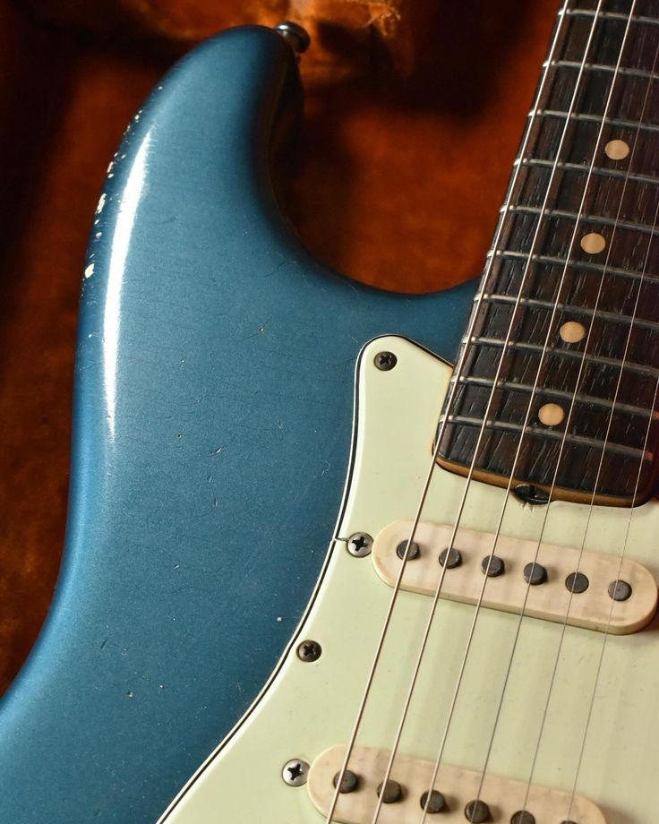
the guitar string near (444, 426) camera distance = 399 millimeters
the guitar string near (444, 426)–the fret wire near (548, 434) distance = 27 millimeters
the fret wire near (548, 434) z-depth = 396 millimeters
